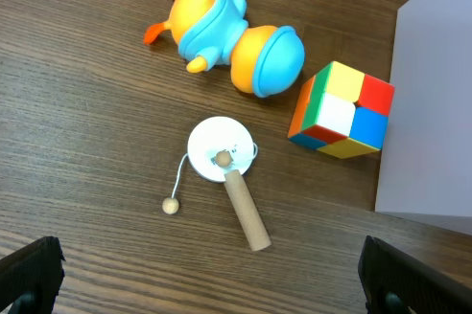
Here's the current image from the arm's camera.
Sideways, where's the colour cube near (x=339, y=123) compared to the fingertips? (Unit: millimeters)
85 millimeters to the right
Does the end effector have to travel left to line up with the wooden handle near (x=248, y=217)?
no
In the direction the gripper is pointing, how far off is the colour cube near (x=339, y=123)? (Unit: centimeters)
12.2 centimeters
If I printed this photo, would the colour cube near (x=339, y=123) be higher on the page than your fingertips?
yes
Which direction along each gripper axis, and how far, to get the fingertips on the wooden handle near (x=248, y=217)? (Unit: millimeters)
26 millimeters to the right, 73 millimeters down, 104 millimeters forward
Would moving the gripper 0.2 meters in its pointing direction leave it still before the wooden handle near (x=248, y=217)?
no
